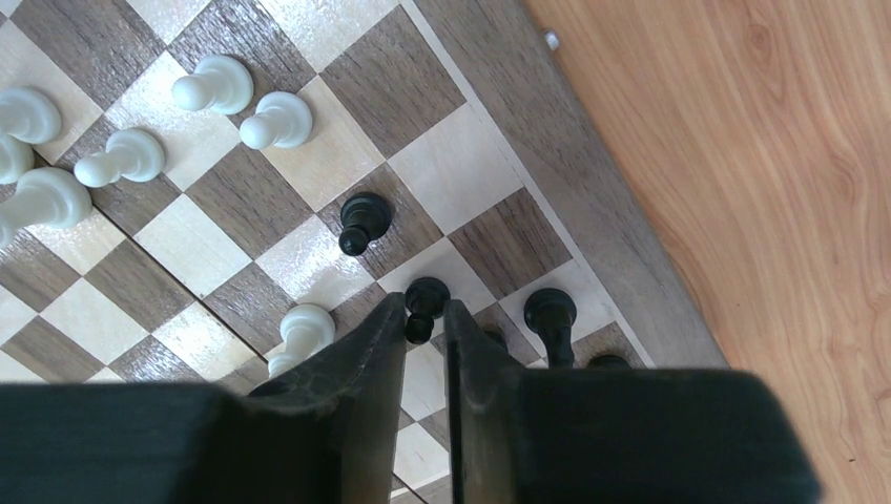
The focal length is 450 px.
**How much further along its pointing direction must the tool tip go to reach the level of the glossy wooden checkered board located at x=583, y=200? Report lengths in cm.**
2.0 centimeters

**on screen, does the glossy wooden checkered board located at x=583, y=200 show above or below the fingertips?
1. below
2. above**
2

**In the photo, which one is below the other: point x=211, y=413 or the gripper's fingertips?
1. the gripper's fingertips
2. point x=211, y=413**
2

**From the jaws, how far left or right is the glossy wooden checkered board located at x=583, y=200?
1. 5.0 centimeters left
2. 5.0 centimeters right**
2

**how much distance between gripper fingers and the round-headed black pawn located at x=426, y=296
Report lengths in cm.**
0.3 centimeters

